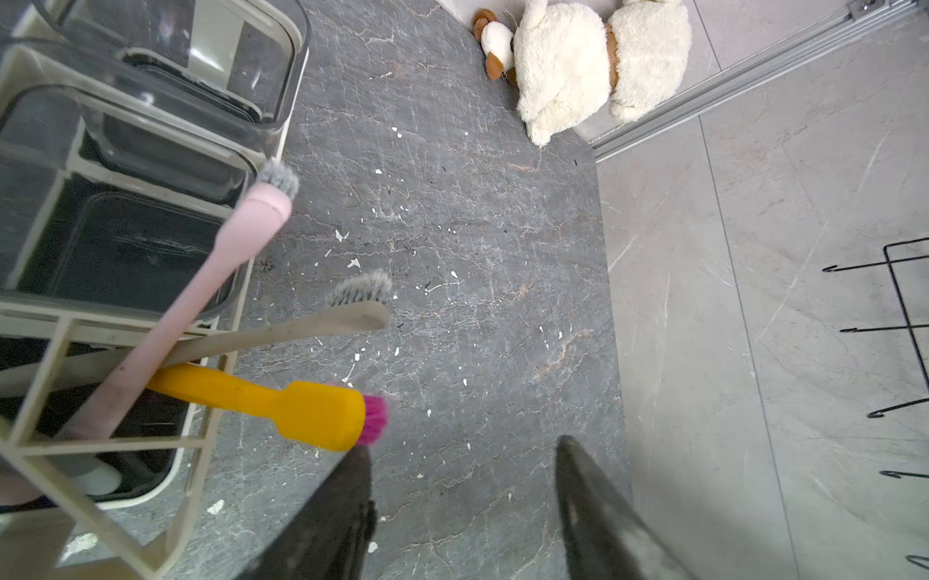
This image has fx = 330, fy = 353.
- If the end effector travels 4cm straight along where it's pointed, does it stop short of the pink toothbrush? Reply YES or NO.
- NO.
- Please report the left/right offset of the pink toothbrush from the gripper. Answer in centimeters.
- Left by 5.1cm.
- My hand camera: how far up or down to the pink toothbrush from my aim? Answer in centimeters.
- Up by 6.4cm.
